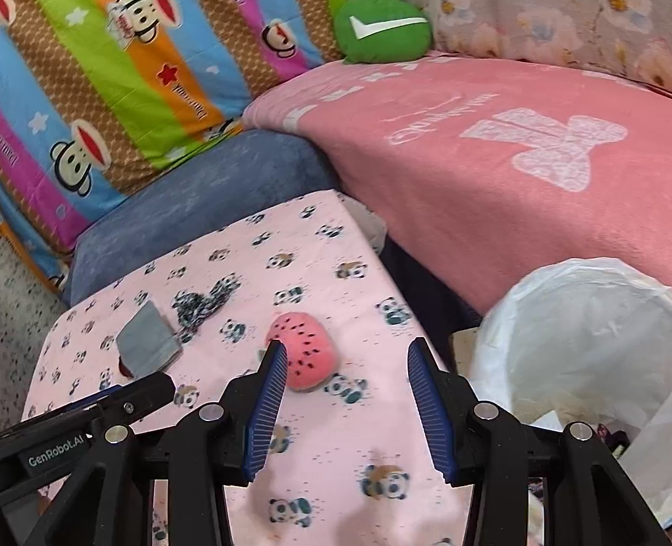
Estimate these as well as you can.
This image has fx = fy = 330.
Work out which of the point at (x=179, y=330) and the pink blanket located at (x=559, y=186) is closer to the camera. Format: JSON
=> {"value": "pink blanket located at (x=559, y=186)"}
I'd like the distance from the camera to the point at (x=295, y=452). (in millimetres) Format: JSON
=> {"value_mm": 239}
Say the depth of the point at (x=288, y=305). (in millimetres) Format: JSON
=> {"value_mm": 361}
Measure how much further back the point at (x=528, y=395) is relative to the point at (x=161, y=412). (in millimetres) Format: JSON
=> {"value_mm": 68}
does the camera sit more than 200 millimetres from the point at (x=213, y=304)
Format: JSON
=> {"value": true}
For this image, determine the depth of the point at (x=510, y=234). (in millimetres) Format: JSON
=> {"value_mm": 367}
